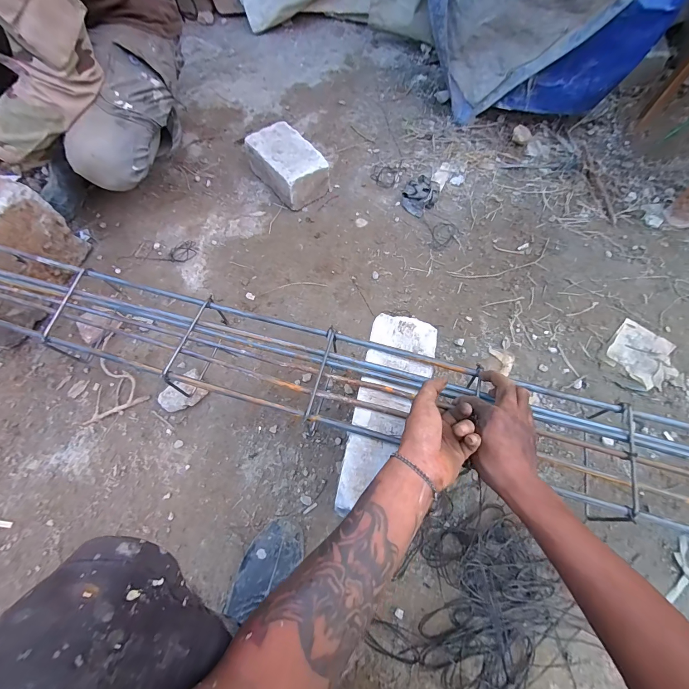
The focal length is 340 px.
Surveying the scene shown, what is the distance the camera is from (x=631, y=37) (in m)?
0.790

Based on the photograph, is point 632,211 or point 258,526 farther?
point 632,211

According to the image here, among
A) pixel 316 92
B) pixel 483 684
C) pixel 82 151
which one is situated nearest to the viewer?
pixel 483 684

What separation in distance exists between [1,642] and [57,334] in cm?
77.5

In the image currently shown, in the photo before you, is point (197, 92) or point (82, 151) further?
point (197, 92)

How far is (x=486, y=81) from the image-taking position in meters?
0.969

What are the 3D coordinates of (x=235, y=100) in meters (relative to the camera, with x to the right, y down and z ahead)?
(-0.368, -0.820, 1.132)

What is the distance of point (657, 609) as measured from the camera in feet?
0.816

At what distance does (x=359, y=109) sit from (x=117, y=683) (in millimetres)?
1307

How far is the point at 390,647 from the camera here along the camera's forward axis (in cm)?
50.6

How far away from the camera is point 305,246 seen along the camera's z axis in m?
0.852

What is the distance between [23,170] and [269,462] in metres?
1.123

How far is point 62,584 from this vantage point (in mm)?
202

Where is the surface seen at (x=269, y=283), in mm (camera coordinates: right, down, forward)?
(-181, -146, 807)

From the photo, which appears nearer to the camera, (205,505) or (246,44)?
(205,505)

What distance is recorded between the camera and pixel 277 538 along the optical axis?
534 millimetres

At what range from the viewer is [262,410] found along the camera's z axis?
673mm

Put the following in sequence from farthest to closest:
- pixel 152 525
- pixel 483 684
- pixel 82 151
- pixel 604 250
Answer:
pixel 604 250
pixel 82 151
pixel 152 525
pixel 483 684

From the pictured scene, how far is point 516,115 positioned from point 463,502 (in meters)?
1.145

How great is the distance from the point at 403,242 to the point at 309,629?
782mm

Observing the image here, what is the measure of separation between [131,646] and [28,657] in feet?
0.152

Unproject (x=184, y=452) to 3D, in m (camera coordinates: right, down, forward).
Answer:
(-0.306, 0.206, 0.644)

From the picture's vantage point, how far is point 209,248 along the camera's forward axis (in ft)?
2.830
